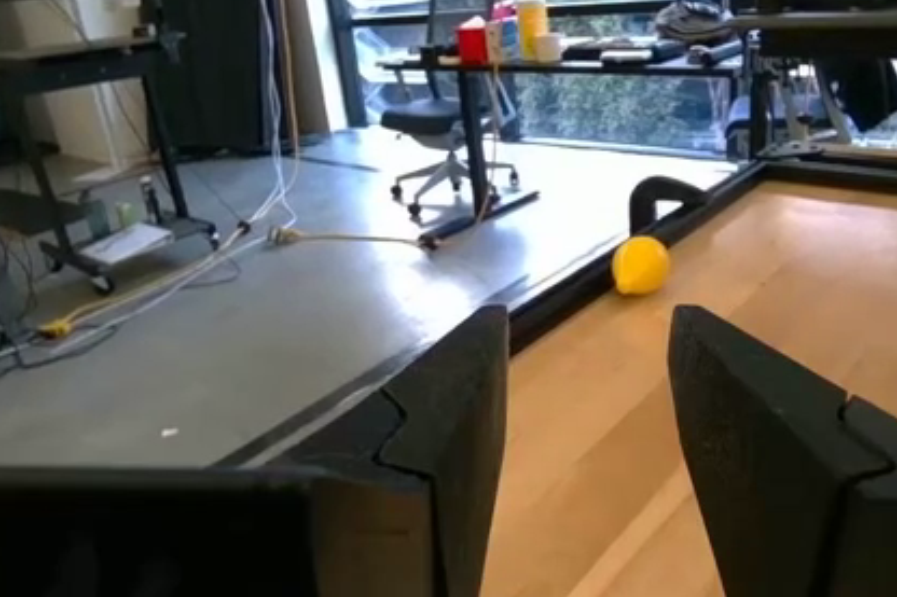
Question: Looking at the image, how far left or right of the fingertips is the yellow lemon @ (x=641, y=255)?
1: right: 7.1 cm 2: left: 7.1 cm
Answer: 1

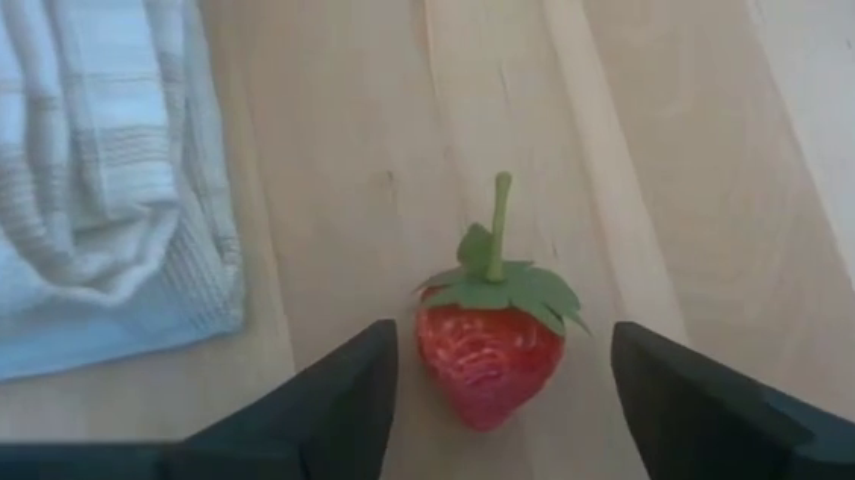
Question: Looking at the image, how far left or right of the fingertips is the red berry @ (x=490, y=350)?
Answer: left: 0.3 cm

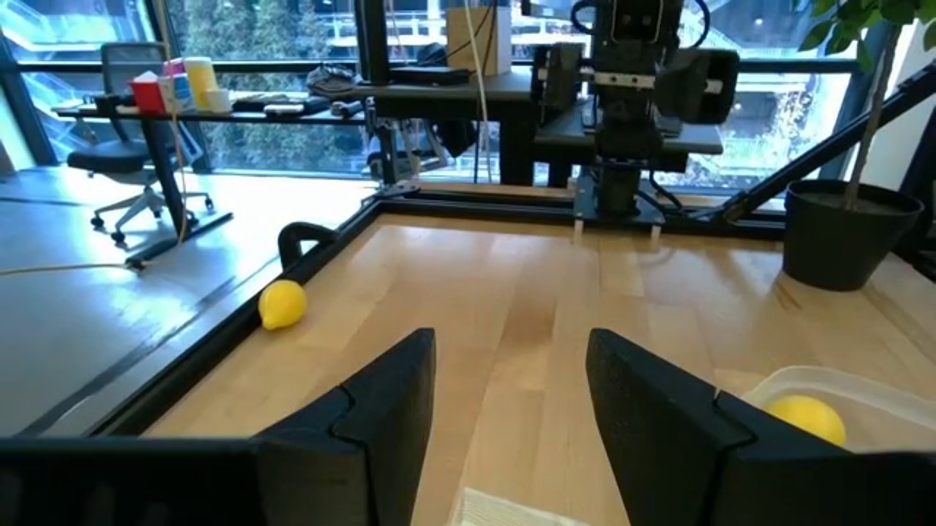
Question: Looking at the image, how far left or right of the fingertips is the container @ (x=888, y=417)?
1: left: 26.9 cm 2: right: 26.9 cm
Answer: 2

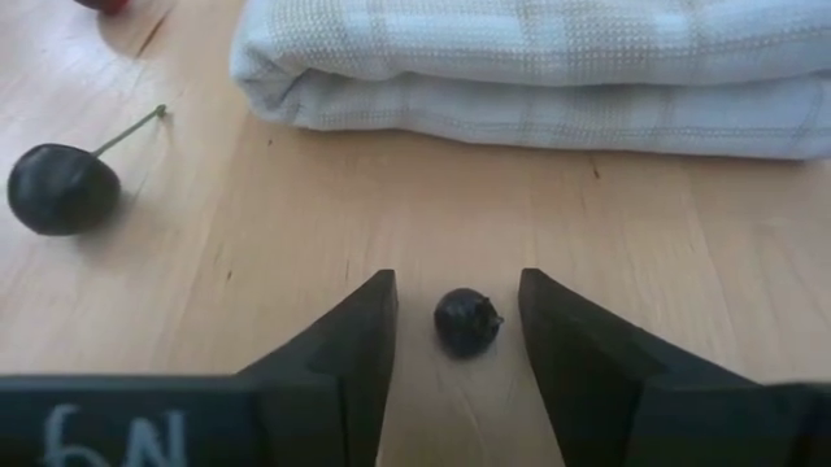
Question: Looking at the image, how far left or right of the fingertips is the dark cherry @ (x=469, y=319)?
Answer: right: 0.3 cm

